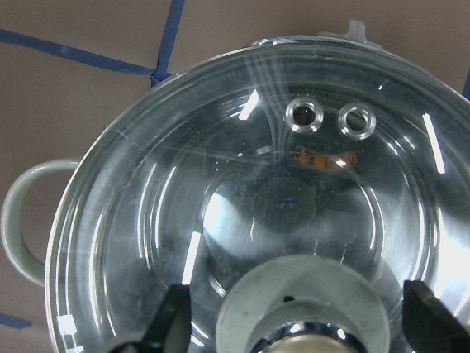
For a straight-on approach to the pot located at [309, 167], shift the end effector 0.02 meters to the right and 0.04 meters up.
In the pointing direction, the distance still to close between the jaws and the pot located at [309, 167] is 0.12 meters.
